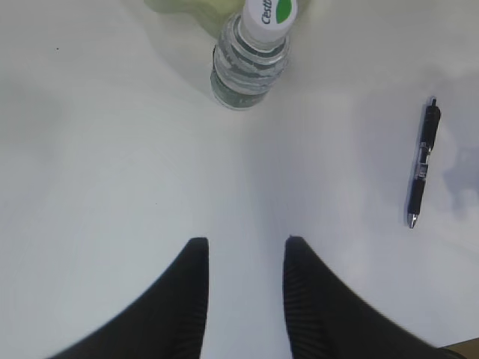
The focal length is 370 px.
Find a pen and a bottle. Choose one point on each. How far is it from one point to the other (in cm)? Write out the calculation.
Pen: pixel (432, 112), depth ≈ 41.6 cm
Bottle: pixel (251, 48), depth ≈ 25.4 cm
Difference across the image ≈ 20.9 cm
Depth difference = 41.6 - 25.4 = 16.2 cm
Total distance = sqrt(difference across the image^2 + depth difference^2) = sqrt(20.9^2 + 16.2^2) = 26.4 cm
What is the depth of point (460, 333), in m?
0.41
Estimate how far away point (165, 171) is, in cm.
38.5
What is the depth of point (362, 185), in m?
0.41
